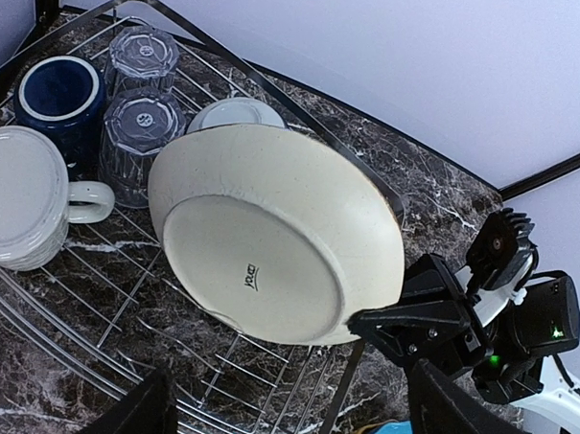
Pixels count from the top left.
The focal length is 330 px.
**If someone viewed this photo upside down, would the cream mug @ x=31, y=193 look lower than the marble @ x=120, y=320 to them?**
yes

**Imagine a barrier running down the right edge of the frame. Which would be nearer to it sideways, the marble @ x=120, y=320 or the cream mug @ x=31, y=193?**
the marble

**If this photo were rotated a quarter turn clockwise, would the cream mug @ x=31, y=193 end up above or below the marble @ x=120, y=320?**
above

